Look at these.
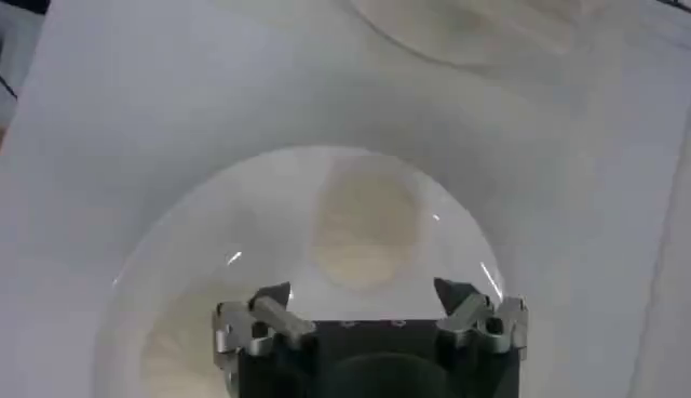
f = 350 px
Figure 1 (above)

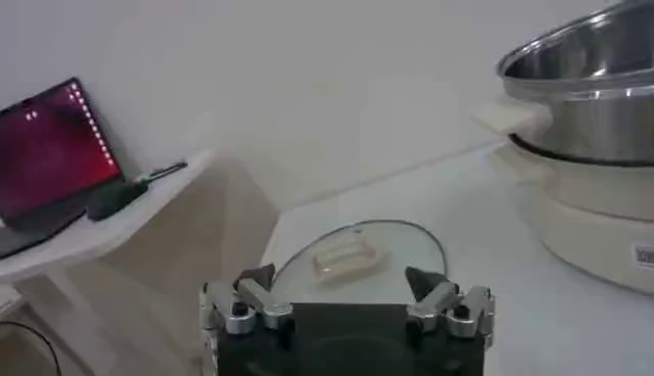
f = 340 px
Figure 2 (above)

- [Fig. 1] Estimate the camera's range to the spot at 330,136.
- 28.2 cm
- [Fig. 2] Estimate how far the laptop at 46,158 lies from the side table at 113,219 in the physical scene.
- 47.2 cm
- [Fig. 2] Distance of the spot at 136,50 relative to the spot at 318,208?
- 53.0 cm
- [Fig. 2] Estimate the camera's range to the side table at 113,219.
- 53.6 cm
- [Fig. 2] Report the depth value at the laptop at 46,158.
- 82.7 cm
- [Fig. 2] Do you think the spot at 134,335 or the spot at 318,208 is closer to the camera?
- The spot at 318,208
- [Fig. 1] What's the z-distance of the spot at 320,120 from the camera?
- 28.0 cm
